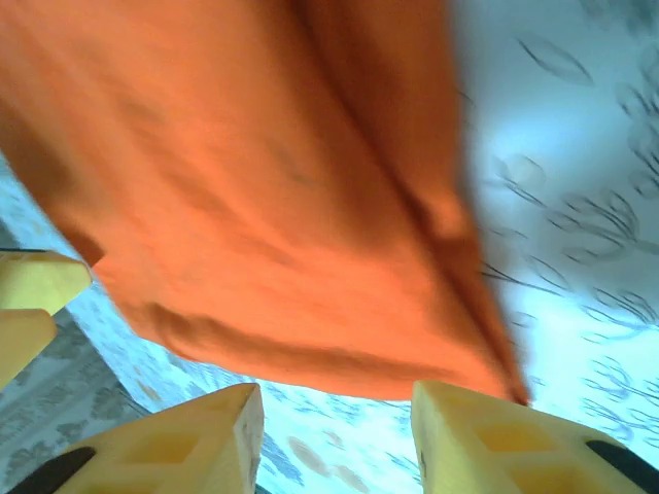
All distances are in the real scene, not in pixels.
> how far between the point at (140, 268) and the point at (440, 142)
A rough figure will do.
It comes to 20 cm.
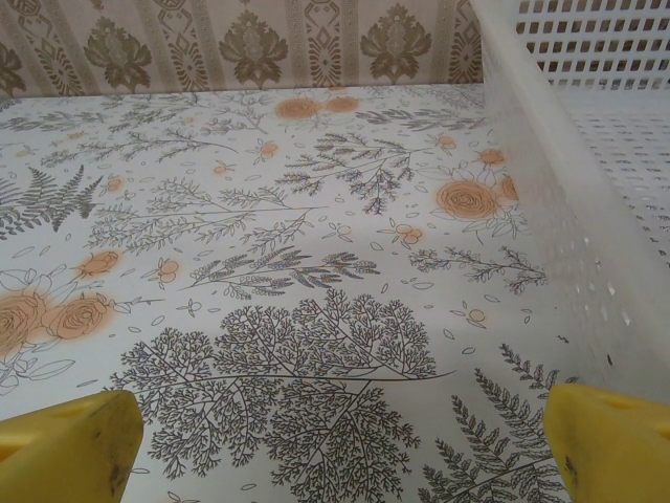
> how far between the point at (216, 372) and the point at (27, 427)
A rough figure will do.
It comes to 12 cm.
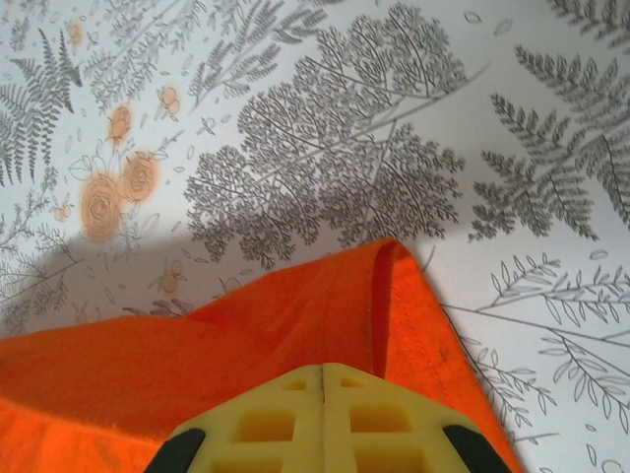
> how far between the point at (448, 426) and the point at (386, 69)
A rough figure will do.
It comes to 14 cm.
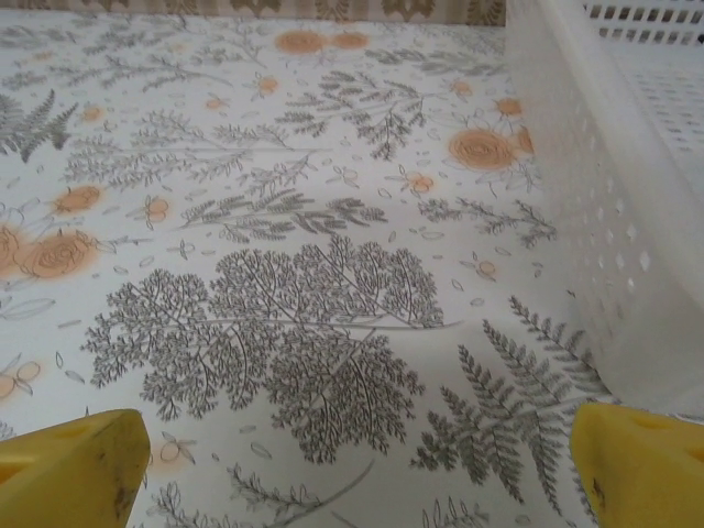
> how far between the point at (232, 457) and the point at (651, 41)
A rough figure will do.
It comes to 41 cm.
